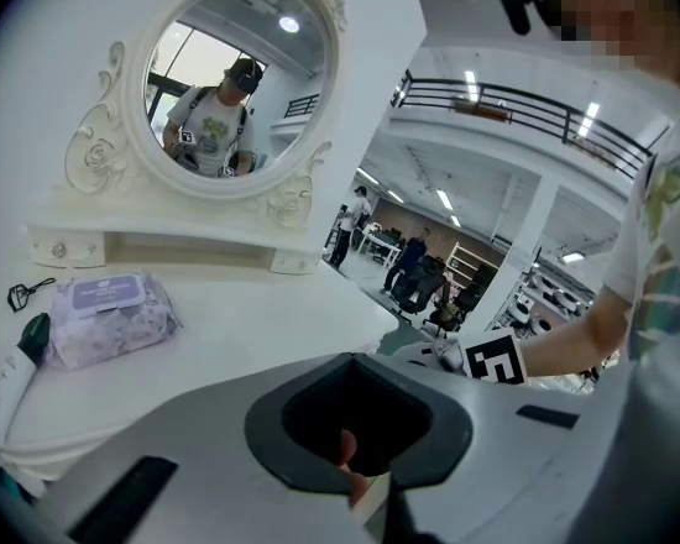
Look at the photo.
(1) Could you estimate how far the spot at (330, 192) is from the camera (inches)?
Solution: 24.9 inches
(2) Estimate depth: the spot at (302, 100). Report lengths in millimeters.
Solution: 3624 millimeters
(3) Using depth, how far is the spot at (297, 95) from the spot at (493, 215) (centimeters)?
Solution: 567.6 centimeters
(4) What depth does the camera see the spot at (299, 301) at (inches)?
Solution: 17.4 inches
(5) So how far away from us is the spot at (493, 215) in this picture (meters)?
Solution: 3.473 meters
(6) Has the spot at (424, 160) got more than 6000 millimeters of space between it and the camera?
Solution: No
